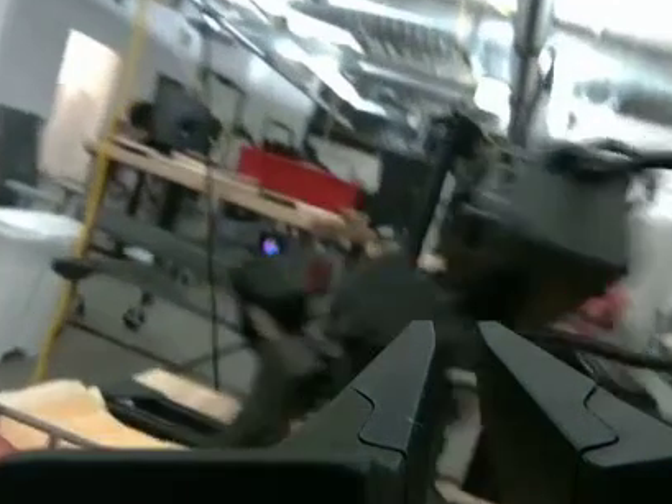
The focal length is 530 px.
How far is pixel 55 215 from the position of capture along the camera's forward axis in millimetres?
2732

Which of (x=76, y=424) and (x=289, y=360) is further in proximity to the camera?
(x=76, y=424)

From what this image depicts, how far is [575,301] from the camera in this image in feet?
0.70

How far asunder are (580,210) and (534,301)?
0.05 meters

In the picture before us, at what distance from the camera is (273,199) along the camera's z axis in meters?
2.58

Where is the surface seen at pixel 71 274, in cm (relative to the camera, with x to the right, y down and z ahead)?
(-46.9, 4.2, 103.1)

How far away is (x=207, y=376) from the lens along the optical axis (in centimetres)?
301.0

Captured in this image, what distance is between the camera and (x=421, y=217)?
1.23 metres

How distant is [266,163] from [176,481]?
2.75 metres

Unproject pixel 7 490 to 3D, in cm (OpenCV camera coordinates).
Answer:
(-2.1, 1.6, 3.8)

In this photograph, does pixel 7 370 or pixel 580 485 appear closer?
pixel 580 485

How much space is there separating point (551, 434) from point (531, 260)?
160 mm

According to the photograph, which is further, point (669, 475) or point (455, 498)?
point (455, 498)

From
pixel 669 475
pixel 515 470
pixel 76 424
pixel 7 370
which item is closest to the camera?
pixel 669 475

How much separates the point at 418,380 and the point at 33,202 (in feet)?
10.77

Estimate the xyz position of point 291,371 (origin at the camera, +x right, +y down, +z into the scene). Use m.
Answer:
(-0.021, 0.059, 0.268)

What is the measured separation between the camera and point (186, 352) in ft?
10.62

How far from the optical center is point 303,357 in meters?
0.27

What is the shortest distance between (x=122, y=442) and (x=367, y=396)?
63.3 centimetres

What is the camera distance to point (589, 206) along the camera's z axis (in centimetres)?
23.2

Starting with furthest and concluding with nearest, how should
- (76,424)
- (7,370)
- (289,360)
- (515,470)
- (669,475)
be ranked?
(7,370) → (76,424) → (289,360) → (515,470) → (669,475)

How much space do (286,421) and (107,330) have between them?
3223 millimetres

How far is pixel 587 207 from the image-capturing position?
232 millimetres
